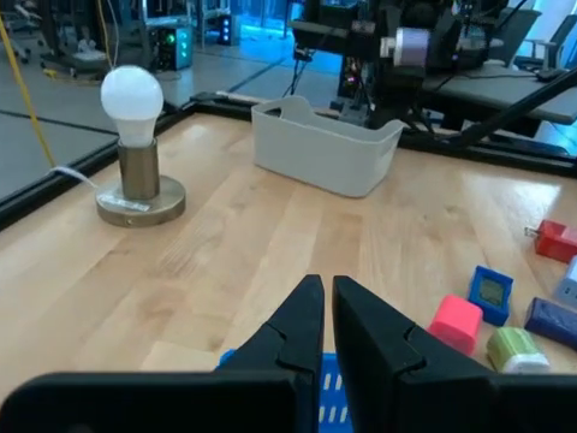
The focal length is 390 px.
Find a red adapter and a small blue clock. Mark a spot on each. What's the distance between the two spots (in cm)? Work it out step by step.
Red adapter: at (564, 241), depth ≈ 44.1 cm
Small blue clock: at (492, 283), depth ≈ 37.7 cm
Gap across the image ≈ 12.3 cm
Depth gap = 44.1 − 37.7 = 6.4 cm
Total distance = √(gap across the image² + depth gap²) = √(12.3² + 6.4²) = 13.9 cm
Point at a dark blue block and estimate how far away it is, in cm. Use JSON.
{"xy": [553, 322], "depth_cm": 33.0}
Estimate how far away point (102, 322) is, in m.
0.301
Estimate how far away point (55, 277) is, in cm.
33.9
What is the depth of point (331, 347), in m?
0.305
